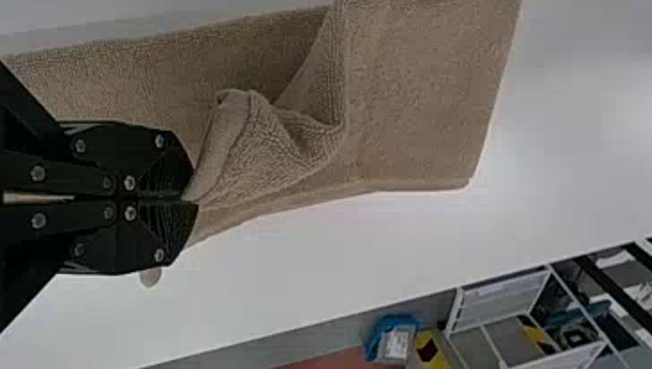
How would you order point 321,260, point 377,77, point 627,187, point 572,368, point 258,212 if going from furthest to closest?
point 572,368
point 627,187
point 321,260
point 258,212
point 377,77

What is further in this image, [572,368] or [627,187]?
[572,368]

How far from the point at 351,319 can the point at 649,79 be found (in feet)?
5.761

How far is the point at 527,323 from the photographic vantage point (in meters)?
2.239

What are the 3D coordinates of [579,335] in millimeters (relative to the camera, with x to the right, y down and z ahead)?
(1475, 882, 2212)

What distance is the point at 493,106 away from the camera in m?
0.333

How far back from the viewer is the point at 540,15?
1.041 ft

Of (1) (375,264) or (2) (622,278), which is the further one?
(2) (622,278)

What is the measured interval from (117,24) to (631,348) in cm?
280.8

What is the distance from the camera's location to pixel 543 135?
1.310ft

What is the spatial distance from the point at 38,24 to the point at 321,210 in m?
0.252

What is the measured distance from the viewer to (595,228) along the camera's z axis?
53.2cm

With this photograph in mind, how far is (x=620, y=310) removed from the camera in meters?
2.383

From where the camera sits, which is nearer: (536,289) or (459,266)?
(459,266)

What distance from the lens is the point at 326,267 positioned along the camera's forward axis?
0.432 metres

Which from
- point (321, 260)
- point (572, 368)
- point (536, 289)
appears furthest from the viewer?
point (536, 289)

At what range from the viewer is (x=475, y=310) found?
81.68 inches

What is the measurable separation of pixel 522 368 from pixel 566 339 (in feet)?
2.472

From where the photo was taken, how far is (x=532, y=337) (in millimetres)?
2169

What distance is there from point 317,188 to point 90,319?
267mm

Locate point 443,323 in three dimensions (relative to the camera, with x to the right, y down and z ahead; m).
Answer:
(0.672, 0.797, 2.199)

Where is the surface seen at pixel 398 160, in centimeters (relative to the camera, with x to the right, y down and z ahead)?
(6.4, -2.1, 34.3)

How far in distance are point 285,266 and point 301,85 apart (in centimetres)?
21.3
